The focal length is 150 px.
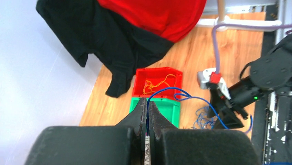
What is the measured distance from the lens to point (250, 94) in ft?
1.051

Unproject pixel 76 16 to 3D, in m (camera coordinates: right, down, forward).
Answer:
(-0.229, -0.211, 0.463)

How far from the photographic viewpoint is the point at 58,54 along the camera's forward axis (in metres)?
0.597

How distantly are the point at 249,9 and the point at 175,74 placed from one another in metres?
0.420

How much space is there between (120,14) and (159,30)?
182mm

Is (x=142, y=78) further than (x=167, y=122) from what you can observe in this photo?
Yes

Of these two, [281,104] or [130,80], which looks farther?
[130,80]

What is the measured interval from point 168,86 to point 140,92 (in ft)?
0.381

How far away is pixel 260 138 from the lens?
447 millimetres

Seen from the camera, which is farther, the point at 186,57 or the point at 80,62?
the point at 186,57

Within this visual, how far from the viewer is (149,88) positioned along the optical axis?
2.081 feet

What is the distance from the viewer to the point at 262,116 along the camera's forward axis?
0.463m

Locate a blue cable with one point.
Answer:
(165, 89)

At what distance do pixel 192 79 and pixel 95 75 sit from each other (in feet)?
1.618

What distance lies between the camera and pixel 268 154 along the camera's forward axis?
42.6 centimetres

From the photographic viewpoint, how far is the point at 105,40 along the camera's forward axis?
56.0 cm

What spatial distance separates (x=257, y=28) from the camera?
0.545 metres

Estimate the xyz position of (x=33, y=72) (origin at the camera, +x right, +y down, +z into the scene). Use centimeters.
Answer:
(-41.4, -3.9, 52.5)
